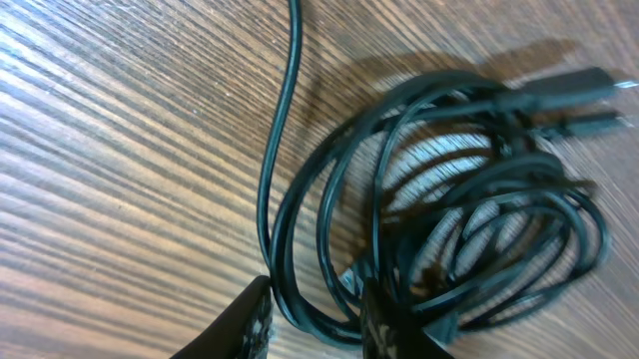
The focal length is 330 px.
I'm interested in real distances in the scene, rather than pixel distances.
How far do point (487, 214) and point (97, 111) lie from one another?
0.153 m

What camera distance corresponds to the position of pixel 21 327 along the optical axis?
0.471 feet

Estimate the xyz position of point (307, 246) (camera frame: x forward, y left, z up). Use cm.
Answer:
(14.0, 0.6, -2.9)

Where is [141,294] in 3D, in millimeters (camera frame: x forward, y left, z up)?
(142, 79, -51)

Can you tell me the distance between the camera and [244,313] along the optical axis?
0.069 m

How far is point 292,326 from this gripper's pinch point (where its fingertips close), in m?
0.083

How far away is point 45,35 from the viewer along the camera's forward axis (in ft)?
0.296

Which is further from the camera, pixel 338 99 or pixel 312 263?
pixel 312 263

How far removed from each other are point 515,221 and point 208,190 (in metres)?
0.133

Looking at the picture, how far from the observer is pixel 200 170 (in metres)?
0.116

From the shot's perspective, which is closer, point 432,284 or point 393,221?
point 393,221

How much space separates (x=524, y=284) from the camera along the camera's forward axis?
0.170m

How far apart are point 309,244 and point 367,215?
2.8 centimetres

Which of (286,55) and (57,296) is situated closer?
(286,55)

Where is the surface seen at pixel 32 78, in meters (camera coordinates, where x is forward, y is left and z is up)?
(0.095, 0.085, 0.030)

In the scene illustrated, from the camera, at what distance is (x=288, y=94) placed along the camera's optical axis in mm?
106

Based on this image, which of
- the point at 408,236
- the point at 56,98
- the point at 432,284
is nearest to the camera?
the point at 56,98

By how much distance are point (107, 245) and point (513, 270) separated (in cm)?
17.9

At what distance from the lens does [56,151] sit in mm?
107

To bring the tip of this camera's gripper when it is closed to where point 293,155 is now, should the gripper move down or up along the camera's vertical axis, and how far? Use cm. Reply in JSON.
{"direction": "up", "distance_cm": 4.3}

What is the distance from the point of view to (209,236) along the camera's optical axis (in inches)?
5.16

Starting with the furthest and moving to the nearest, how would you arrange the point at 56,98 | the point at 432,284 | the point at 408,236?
1. the point at 432,284
2. the point at 408,236
3. the point at 56,98

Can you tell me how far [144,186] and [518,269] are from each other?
0.553ft

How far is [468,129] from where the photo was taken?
0.397 ft

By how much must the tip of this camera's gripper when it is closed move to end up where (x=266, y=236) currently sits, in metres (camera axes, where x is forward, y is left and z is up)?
(0.031, 0.020, 0.012)

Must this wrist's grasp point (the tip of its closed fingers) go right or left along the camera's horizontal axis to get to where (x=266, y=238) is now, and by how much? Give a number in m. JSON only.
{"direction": "left", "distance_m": 0.020}
